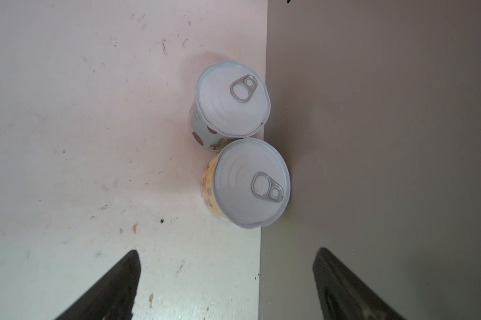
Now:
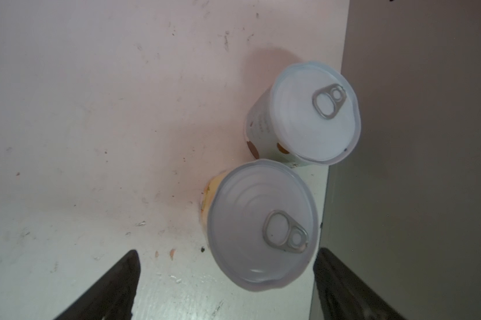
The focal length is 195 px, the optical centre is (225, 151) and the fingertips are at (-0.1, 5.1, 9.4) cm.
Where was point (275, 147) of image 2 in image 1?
[206, 129]
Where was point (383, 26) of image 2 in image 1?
[287, 23]
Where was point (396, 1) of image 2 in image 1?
[292, 3]
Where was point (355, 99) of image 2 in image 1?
[264, 83]
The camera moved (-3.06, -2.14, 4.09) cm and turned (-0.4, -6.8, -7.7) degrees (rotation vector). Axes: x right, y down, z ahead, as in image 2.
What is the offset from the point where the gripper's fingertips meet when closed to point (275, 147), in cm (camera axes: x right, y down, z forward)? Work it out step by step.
Same point in image 1: (206, 129)
Lens distortion: small
Corrected for the turn = (206, 129) rotated by (0.4, 6.8, 7.7) degrees = (232, 127)
Disparity in x = 232 - 275 = -43 px
Pixels from centre = 232 - 225 = 7 px
Depth = (focal length · move right - pixels from centre · move ahead) / disparity = (195 · (-3.06) - 7 · 4.09) / (-43) = (-596.7 - 28.63) / (-43) = -625.33 / (-43) = 14.5 cm
Right of the camera = (x - centre x) · depth / focal length = (275 - 225) · 14.5 / 195 = 3.7 cm
Down from the camera = (y - centre y) · depth / focal length = (147 - 151) · 14.5 / 195 = -0.3 cm
From the fingertips = (right, down, depth) - fingertips = (3.7, -0.3, 14.5) - (-0.1, 5.1, 9.4) = (3.8, -5.4, 5.1) cm
Between the fingers? no
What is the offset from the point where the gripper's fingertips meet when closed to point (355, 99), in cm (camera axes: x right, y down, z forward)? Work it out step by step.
Same point in image 1: (264, 83)
Lens distortion: small
Corrected for the turn = (264, 83) rotated by (0.4, 6.8, 7.7) degrees = (298, 87)
Disparity in x = 298 - 355 = -57 px
Pixels from centre = 298 - 225 = 73 px
Depth = (focal length · move right - pixels from centre · move ahead) / disparity = (195 · (-3.06) - 73 · 4.09) / (-57) = (-596.7 - 298.57) / (-57) = -895.27 / (-57) = 15.7 cm
Right of the camera ≈ 10.5 cm
Down from the camera ≈ -3.9 cm
From the fingertips = (right, down, depth) - fingertips = (10.5, -3.9, 15.7) - (-0.1, 5.1, 9.4) = (10.6, -9.0, 6.3) cm
Between the fingers? no
